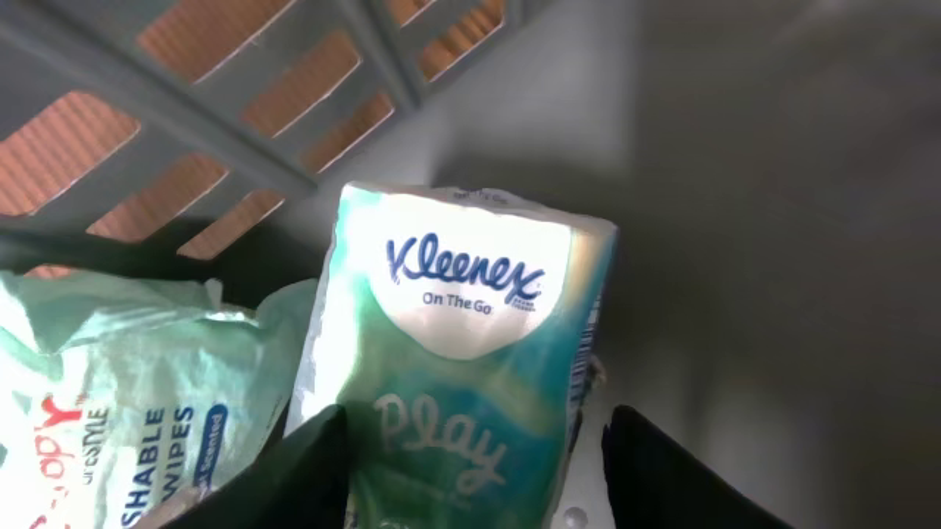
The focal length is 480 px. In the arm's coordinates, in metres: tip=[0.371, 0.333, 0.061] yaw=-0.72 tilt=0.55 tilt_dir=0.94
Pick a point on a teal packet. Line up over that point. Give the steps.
Teal packet: pixel (449, 346)
Where the gripper would land: (469, 434)
Gap right in the picture ≈ -0.002 m
Gap up in the picture ≈ 0.018 m
Picture right, in the arm's axes = (cos(yaw), sin(yaw)) = (cos(-0.72), sin(-0.72)) = (0.752, -0.659)
Picture up, in the arm's axes = (-sin(yaw), cos(yaw)) = (0.659, 0.752)
Move = gap right × picture right + gap up × picture up = -0.002 × (0.752, -0.659) + 0.018 × (0.659, 0.752) = (0.010, 0.015) m
Goal = tip + move = (0.371, 0.333) + (0.010, 0.015) = (0.381, 0.348) m
Length of the move = √(0.010² + 0.015²) = 0.018 m
Lined up before the move (within 0.02 m)? 0.018 < 0.02, so yes
